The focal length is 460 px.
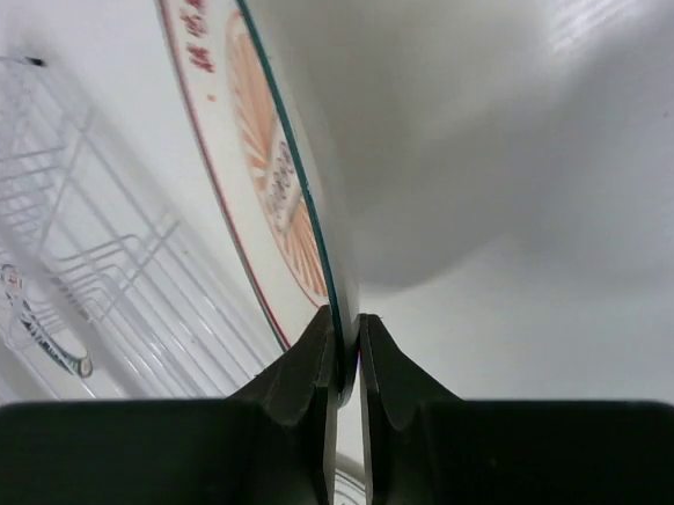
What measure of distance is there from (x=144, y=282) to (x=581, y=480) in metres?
0.463

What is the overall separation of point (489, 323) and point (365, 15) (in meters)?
0.170

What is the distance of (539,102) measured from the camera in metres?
0.187

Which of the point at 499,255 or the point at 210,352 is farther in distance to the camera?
the point at 210,352

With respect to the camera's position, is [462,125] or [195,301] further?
[195,301]

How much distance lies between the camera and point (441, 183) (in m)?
0.228

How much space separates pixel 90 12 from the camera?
1.030ft

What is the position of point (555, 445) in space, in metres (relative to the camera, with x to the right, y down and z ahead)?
(0.016, 0.014, 0.032)

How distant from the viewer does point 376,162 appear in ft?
0.799

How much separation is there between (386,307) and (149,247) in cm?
23.6

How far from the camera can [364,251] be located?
276 mm

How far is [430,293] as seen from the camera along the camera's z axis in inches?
10.31

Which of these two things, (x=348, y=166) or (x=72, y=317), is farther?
(x=72, y=317)

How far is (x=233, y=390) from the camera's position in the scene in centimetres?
44.7

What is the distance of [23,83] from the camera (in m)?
0.400

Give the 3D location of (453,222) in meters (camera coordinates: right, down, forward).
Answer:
(0.060, -0.015, 0.234)

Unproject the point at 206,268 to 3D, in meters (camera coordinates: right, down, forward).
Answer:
(-0.106, 0.013, 0.375)

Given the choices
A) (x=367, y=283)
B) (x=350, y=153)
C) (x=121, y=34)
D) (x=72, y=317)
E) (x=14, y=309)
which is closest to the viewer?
(x=350, y=153)

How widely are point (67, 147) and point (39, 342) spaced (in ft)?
1.456

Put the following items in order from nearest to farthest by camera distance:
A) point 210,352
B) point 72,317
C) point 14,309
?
point 210,352 → point 72,317 → point 14,309

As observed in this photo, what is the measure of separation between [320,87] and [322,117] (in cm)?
1.5

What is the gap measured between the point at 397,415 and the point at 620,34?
0.169 meters

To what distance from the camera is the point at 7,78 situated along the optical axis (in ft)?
1.346
